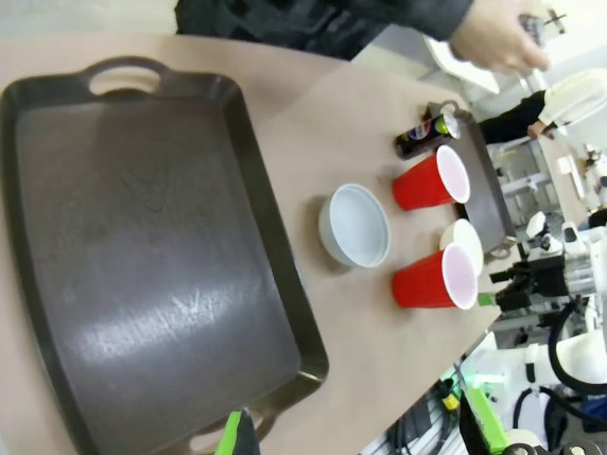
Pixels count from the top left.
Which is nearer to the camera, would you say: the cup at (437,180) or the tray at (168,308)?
the tray
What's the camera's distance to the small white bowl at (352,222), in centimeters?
55.5 cm
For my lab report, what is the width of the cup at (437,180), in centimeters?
7.5 cm
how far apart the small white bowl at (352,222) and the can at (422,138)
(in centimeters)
23.7 cm
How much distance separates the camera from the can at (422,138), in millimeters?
658 mm
